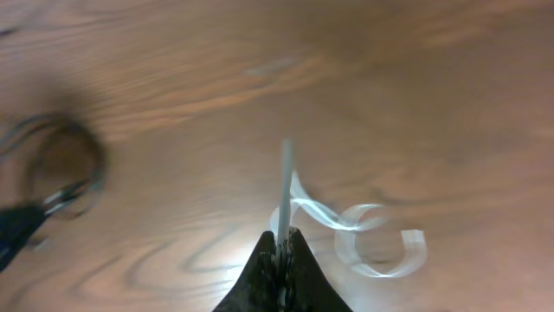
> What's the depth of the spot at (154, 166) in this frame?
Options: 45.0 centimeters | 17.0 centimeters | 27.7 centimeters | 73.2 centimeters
45.0 centimeters
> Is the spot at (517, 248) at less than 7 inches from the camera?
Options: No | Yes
No
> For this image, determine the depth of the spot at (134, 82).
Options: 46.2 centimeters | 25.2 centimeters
46.2 centimeters
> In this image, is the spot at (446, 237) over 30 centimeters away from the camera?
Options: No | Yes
Yes
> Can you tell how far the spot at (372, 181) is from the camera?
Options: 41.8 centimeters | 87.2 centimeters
41.8 centimeters
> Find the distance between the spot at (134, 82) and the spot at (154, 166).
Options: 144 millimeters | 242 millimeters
144 millimeters
